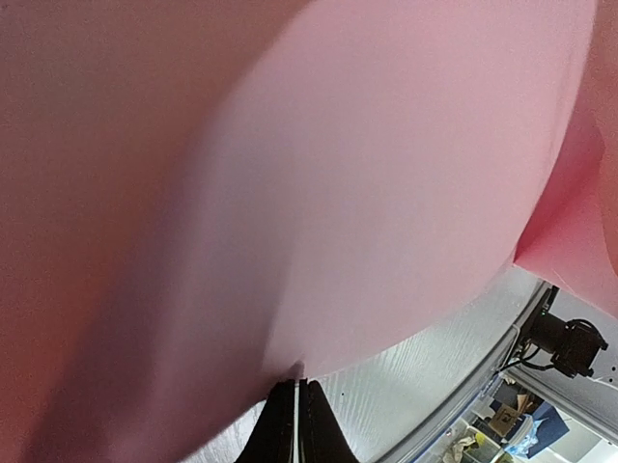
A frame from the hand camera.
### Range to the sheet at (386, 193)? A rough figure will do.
The sheet at (386, 193) has a depth from the camera of 8 cm.

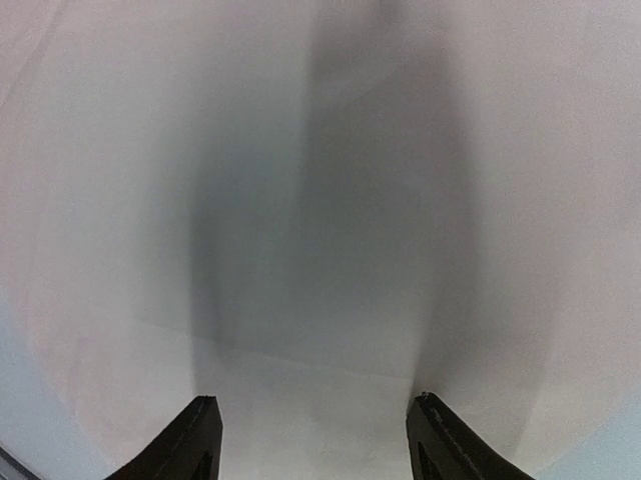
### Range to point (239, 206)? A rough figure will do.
Point (239, 206) has a depth from the camera of 10 cm.

